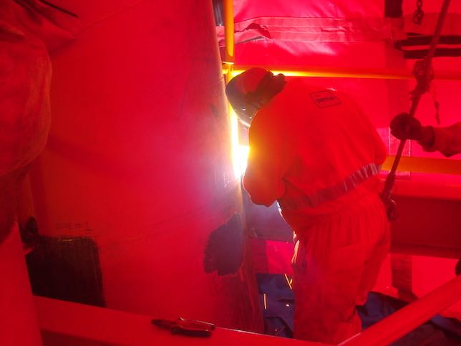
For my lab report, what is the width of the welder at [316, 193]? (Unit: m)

0.59m.

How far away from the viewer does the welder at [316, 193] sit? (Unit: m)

3.14m.

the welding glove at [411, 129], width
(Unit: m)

0.11m.

